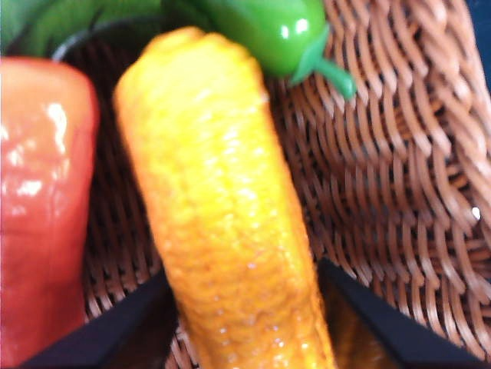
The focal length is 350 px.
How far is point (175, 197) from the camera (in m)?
0.088
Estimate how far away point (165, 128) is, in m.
0.087
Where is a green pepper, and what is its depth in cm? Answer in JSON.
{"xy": [268, 27], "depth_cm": 10.6}
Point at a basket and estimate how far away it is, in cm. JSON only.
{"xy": [383, 192], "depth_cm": 11.9}
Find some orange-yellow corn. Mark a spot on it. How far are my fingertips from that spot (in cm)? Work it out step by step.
Where the fingertips would meet: at (254, 268), depth: about 12.3 cm
Orange-yellow corn: at (229, 215), depth: about 8.7 cm
Ahead = object depth - fingertip depth = 8.7 - 12.3 = -3.6 cm
Right of the fingertips: about -0.6 cm
Down from the fingertips: about -2.2 cm
Distance = sqrt(ahead^2 + right^2 + down^2) = sqrt((-3.6)^2 + (-0.6)^2 + (-2.2)^2) = 4.3 cm
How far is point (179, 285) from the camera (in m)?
0.092
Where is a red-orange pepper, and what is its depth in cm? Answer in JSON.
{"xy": [38, 192], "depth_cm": 9.8}
